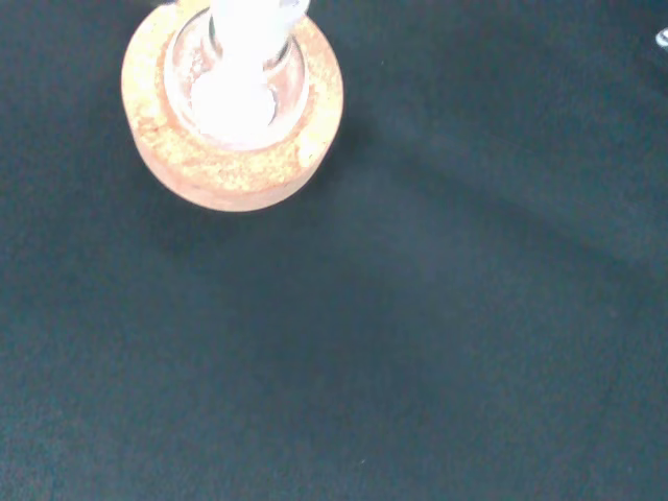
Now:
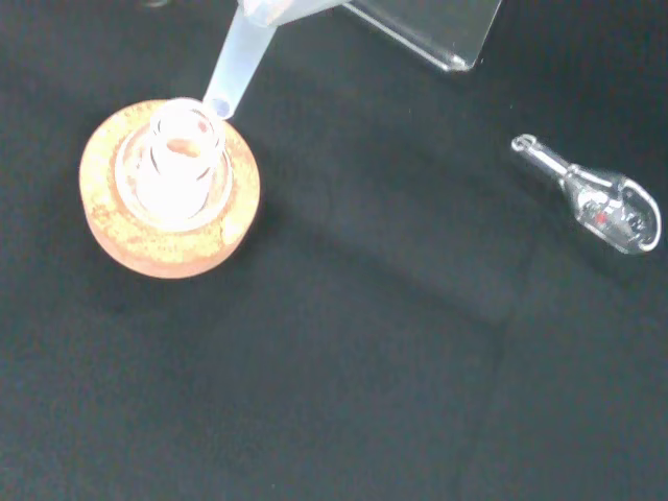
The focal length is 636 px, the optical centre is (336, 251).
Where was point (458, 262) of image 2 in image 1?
[587, 190]
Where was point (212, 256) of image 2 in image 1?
[285, 182]
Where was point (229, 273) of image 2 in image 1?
[304, 206]
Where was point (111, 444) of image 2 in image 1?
[171, 409]
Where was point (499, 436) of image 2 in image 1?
[637, 404]
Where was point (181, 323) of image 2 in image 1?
[249, 265]
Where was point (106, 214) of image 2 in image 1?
[155, 129]
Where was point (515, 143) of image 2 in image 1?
[660, 37]
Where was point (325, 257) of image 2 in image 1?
[421, 184]
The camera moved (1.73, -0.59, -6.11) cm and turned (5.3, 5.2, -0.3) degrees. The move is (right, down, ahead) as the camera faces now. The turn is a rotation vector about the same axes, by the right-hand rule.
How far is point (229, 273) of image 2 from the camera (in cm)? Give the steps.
Same point in image 1: (304, 206)
Lens distortion: small
With the camera's turn undone = (304, 206) rotated by (-5.3, -5.2, 0.3) degrees = (246, 264)
Disparity in x = 246 - 229 = 17 px
Pixels from centre = 246 - 336 = -90 px
Depth = (focal length · move right - pixels from centre · move ahead) / disparity = (636 · 1.73 - (-90) · (-6.11)) / 17 = (1100.28 - 549.9) / 17 = 550.38 / 17 = 32.4 cm
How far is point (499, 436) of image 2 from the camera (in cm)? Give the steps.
Same point in image 1: (637, 404)
Lens distortion: small
With the camera's turn undone = (637, 404) rotated by (-5.3, -5.2, 0.3) degrees = (575, 462)
Disparity in x = 575 - 499 = 76 px
Pixels from centre = 575 - 336 = 239 px
Depth = (focal length · move right - pixels from centre · move ahead) / disparity = (636 · 1.73 - 239 · (-6.11)) / 76 = (1100.28 - (-1460.29)) / 76 = 2560.57 / 76 = 33.7 cm
